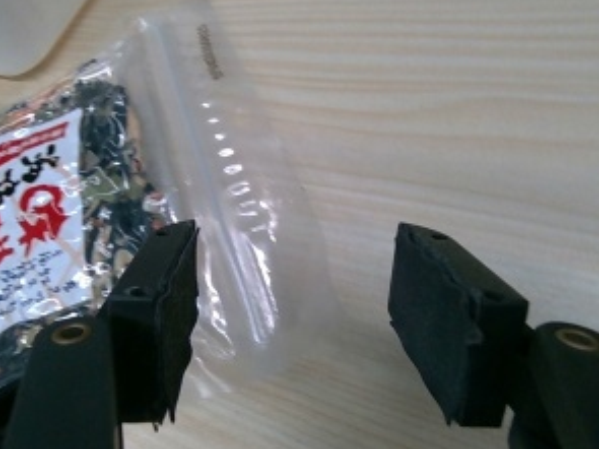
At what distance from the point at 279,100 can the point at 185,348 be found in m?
0.13

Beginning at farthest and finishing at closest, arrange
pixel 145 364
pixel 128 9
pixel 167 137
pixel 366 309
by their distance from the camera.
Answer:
pixel 128 9
pixel 167 137
pixel 366 309
pixel 145 364

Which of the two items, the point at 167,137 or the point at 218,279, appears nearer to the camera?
the point at 218,279

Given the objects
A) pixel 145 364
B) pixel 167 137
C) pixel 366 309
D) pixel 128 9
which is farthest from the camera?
pixel 128 9

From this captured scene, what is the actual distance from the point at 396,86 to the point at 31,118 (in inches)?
6.62

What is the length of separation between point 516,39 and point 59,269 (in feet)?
0.62

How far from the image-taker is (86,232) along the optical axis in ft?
0.52

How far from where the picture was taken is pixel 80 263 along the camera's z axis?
0.15 m

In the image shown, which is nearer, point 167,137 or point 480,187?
point 480,187

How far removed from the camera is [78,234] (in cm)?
15.8

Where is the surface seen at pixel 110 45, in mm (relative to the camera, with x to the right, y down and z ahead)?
(-103, -98, 231)

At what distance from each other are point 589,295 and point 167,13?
0.739 feet

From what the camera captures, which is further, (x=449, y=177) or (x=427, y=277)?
(x=449, y=177)

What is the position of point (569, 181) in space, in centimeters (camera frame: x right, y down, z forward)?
(8.2, -1.3, 14.4)

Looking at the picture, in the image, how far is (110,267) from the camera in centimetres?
15.2

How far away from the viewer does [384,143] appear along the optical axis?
165 mm

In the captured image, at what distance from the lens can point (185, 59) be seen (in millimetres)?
210

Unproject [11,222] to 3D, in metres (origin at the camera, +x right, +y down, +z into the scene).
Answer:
(-0.117, -0.001, 0.168)

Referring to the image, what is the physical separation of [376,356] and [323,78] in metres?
0.11

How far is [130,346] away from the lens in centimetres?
6.9

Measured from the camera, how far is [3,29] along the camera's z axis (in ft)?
0.68

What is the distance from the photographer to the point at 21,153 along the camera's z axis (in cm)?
18.5

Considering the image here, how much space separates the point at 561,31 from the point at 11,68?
258 mm
